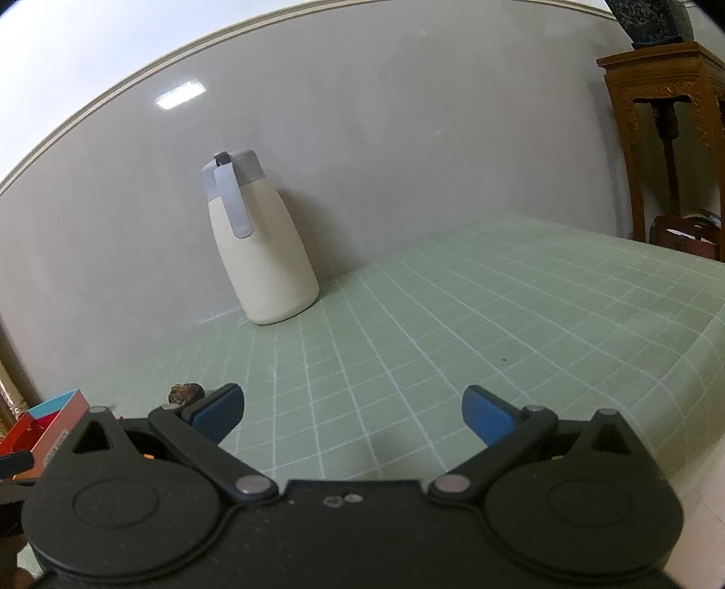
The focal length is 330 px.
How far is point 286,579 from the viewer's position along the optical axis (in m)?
0.034

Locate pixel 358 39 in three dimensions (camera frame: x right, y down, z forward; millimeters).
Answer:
(8, -523, 505)

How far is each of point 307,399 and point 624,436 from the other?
27.0 cm

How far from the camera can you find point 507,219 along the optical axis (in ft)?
2.003

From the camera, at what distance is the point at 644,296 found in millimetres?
232

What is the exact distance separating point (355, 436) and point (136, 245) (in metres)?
0.585

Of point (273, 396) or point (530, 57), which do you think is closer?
point (273, 396)

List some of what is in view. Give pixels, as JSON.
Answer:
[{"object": "carved wooden stand", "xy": [666, 136]}]

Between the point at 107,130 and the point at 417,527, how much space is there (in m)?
0.778

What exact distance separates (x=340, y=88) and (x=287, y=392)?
1.775 ft

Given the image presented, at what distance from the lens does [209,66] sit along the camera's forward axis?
0.480m

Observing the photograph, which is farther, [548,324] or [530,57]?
[530,57]

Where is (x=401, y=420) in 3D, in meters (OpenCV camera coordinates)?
(0.035, 0.082, 0.236)

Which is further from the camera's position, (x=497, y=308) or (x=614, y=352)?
(x=497, y=308)

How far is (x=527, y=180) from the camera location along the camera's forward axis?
0.643 meters

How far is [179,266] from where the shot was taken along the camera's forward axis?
0.590 metres

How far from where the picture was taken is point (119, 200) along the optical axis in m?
0.528

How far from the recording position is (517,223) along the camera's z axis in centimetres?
56.5
